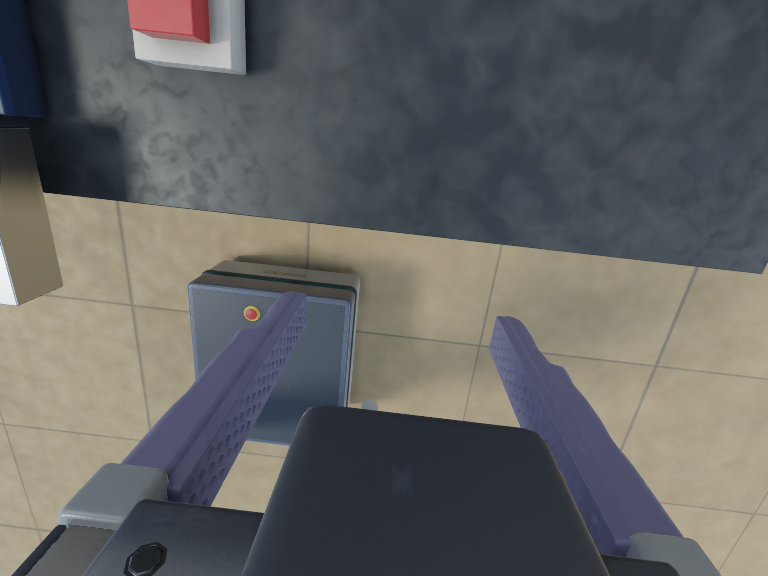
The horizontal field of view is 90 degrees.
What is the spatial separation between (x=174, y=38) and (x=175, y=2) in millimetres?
41

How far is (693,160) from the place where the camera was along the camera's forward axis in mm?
484

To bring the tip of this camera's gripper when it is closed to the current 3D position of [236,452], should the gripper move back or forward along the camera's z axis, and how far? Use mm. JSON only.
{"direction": "back", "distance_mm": 70}

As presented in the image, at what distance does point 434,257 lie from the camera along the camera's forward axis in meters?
1.310

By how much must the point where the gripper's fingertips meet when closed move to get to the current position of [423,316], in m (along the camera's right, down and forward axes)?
(0.136, 0.088, 1.223)

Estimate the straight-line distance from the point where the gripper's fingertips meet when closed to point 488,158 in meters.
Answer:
0.396

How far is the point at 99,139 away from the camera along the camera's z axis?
1.678 feet

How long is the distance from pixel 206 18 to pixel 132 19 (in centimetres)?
7.0

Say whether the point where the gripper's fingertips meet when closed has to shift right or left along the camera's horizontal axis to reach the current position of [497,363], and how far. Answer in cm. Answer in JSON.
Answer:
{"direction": "right", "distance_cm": 3.9}

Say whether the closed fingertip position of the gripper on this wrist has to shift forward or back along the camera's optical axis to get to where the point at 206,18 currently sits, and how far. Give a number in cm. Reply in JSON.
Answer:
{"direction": "forward", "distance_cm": 24.3}

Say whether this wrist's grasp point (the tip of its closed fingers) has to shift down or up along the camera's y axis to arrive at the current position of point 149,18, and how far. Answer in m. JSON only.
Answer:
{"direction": "up", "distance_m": 0.286}

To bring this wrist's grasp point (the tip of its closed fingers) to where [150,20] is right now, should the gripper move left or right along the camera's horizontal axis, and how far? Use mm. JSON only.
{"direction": "left", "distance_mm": 242}

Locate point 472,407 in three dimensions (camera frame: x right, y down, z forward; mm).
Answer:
(349, 472, 1520)

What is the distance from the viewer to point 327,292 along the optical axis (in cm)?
114.0

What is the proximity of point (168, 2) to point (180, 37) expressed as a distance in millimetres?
31

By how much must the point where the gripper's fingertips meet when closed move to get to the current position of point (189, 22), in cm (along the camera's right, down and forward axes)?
(-20.2, -28.2, 22.0)

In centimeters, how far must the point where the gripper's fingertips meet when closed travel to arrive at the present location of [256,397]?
7.5

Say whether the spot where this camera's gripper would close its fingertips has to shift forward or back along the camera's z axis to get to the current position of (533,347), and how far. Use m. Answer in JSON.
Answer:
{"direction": "back", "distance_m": 0.028}

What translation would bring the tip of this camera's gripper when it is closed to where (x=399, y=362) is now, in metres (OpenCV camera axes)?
(0.052, 0.268, 1.296)

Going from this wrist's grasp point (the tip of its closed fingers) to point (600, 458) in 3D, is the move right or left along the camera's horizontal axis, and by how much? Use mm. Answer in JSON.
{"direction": "right", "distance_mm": 44}
